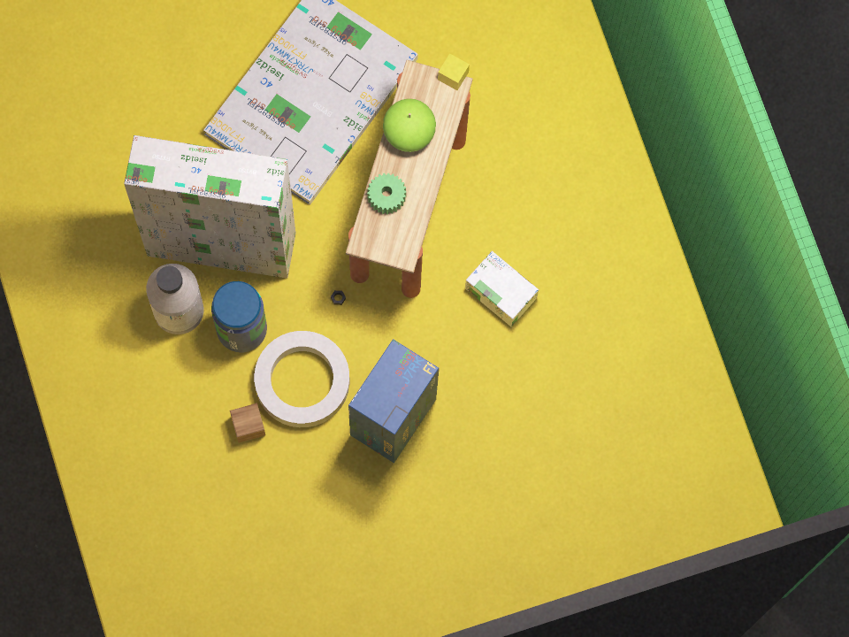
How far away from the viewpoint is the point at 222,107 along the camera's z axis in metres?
3.092

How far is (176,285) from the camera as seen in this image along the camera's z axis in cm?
290.2

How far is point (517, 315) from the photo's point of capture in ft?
9.906

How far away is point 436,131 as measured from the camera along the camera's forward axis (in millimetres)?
2932

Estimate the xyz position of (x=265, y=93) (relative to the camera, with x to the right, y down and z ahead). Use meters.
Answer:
(-0.198, -0.280, 3.098)

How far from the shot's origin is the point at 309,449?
3000 mm

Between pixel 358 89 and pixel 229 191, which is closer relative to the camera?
pixel 229 191

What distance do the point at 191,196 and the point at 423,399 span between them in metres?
0.363

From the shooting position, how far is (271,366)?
3.001 meters

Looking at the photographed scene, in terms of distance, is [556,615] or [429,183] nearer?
[556,615]

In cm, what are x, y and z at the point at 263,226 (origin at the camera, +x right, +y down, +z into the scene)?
(-18.5, -10.5, 285.7)

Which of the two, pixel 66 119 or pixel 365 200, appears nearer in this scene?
pixel 365 200

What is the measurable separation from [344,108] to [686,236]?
565mm

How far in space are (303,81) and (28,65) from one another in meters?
0.347

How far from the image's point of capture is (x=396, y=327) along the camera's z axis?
9.978ft

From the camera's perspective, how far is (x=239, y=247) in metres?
2.955

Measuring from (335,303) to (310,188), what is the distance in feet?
0.487
